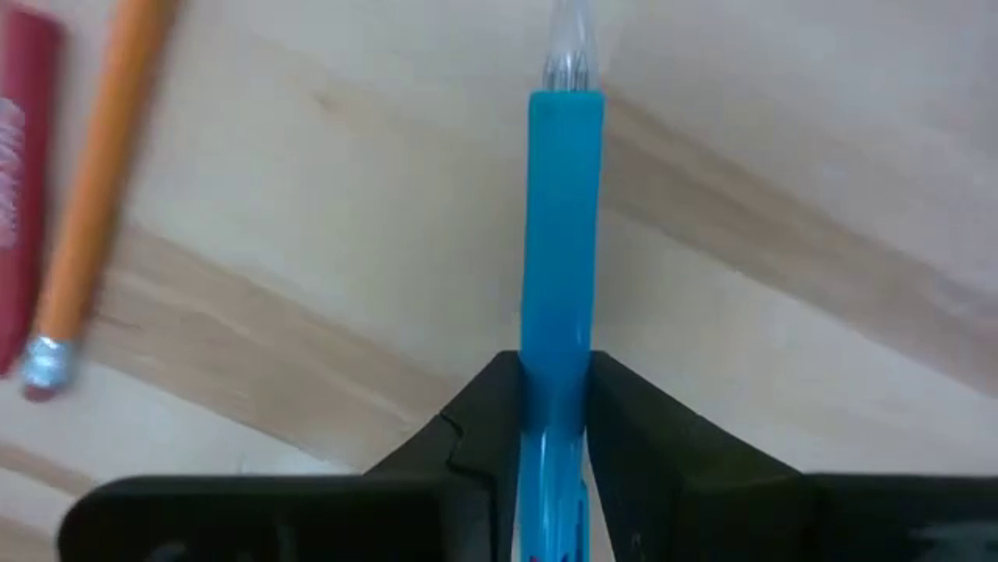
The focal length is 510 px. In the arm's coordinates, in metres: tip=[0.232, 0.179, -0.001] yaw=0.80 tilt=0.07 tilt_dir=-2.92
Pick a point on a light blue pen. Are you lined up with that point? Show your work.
Light blue pen: pixel (560, 266)
Spot straight below the gripper: (549, 370)
Gap right in the image ≈ 0.001 m
Gap up in the image ≈ 0.026 m
Image right, in the arm's axes = (cos(yaw), sin(yaw)) = (cos(0.80), sin(0.80)) = (0.697, 0.717)
Image up, in the arm's axes = (-sin(yaw), cos(yaw)) = (-0.717, 0.697)
Move = gap right × image right + gap up × image up = 0.001 × (0.697, 0.717) + 0.026 × (-0.717, 0.697) = (-0.018, 0.019) m
New position = tip + move = (0.232, 0.179) + (-0.018, 0.019) = (0.214, 0.198) m
Length of the move = √((-0.018)² + 0.019²) = 0.026 m
Lined up (within 0.02 m)? 0.026 ≥ 0.02, so no
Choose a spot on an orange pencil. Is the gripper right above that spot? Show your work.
Orange pencil: pixel (94, 205)
Spot straight below the gripper: (549, 370)
Gap right in the image ≈ -0.103 m
Gap up in the image ≈ 0.034 m
Image right, in the arm's axes = (cos(yaw), sin(yaw)) = (cos(0.80), sin(0.80)) = (0.697, 0.717)
Image up, in the arm's axes = (-sin(yaw), cos(yaw)) = (-0.717, 0.697)
Move = gap right × image right + gap up × image up = -0.103 × (0.697, 0.717) + 0.034 × (-0.717, 0.697) = (-0.096, -0.050) m
New position = tip + move = (0.232, 0.179) + (-0.096, -0.050) = (0.136, 0.129) m
Length of the move = √((-0.096)² + (-0.050)²) = 0.108 m
Lined up (within 0.02 m)? 0.108 ≥ 0.02, so no
